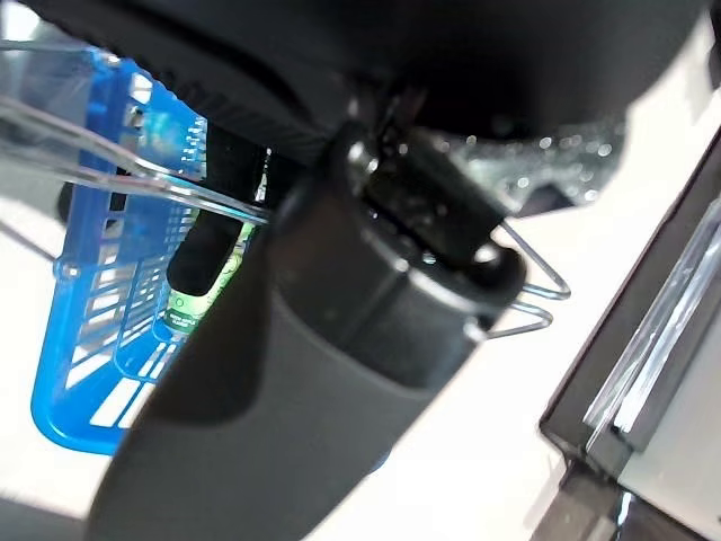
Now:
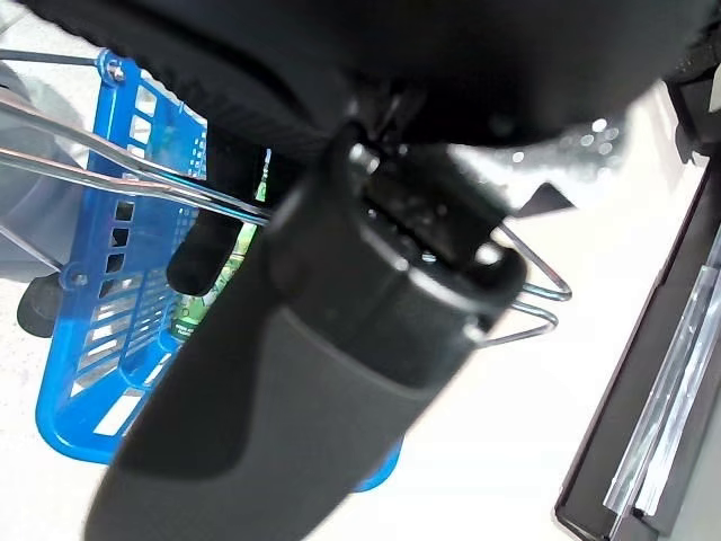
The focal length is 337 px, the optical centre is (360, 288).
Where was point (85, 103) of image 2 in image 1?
hidden
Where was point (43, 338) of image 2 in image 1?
hidden
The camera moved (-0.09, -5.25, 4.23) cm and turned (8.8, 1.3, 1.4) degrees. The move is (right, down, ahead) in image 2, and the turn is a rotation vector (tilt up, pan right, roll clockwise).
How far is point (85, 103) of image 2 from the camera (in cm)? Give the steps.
In image 1: hidden, so can't triangulate
Estimated depth: about 39.2 cm
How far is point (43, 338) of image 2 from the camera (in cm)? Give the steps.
In image 1: hidden, so can't triangulate
Estimated depth: about 38.7 cm
